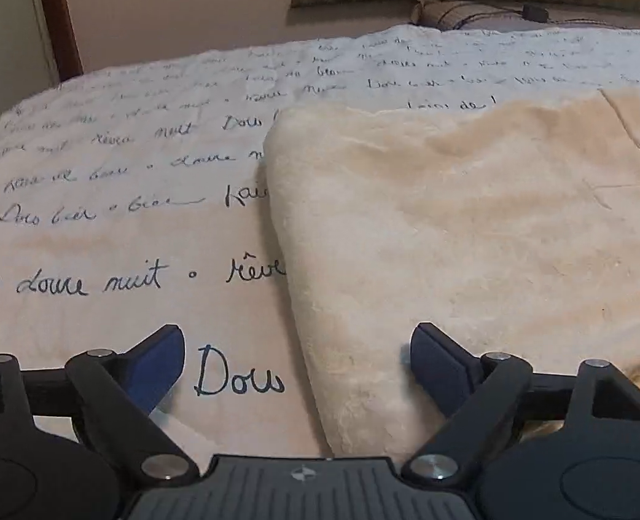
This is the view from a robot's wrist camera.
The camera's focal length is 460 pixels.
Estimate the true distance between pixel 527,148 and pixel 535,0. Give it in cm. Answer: 146.2 centimeters.
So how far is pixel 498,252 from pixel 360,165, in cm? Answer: 8.2 centimeters.
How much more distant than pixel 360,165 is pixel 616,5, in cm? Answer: 104.5 centimeters.
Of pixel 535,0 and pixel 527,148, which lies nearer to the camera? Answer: Pixel 527,148.
